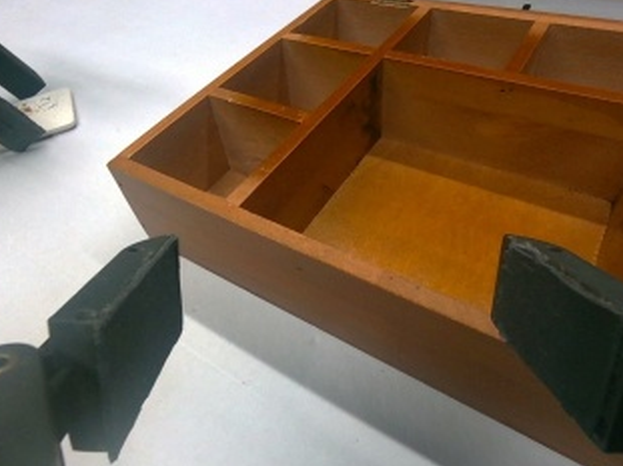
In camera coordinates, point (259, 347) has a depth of 17.8 cm.
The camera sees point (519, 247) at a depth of 8.6 cm.
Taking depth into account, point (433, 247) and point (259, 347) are 8.9 cm apart.
